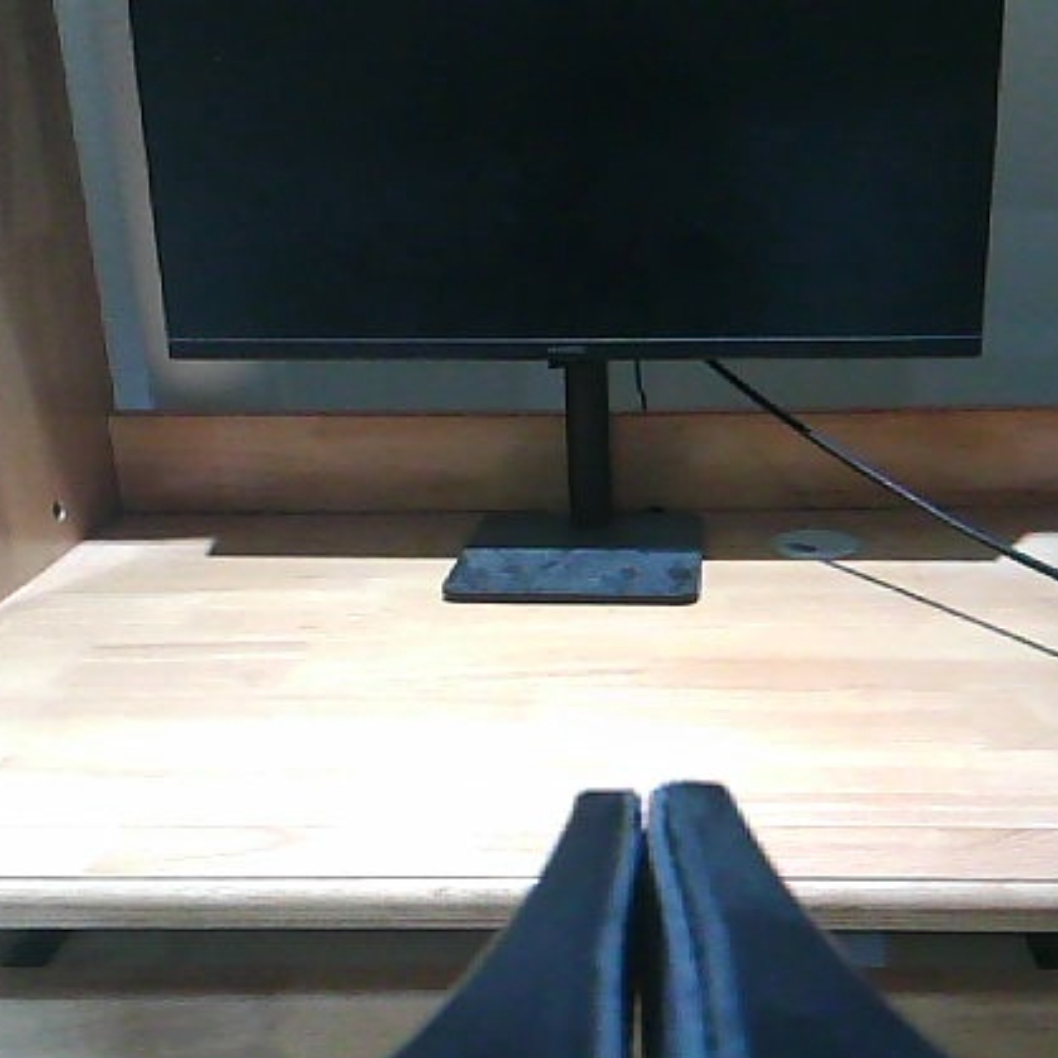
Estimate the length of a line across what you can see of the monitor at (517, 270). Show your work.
True size ≈ 52.9 cm
Edges: (160, 270), (986, 270)
Size in pixels = 986 - 160 = 826 px
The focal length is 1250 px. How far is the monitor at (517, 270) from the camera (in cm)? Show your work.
Depth = focal length · true size / size in pixels = 1250 · 52.9 / 826 = 80.1 cm
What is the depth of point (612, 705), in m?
0.680
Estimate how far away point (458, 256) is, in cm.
80.6
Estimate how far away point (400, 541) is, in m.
0.944
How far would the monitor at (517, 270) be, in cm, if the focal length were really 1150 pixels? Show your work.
Depth = focal length · true size / size in pixels = 1150 · 52.9 / 826 = 73.7 cm
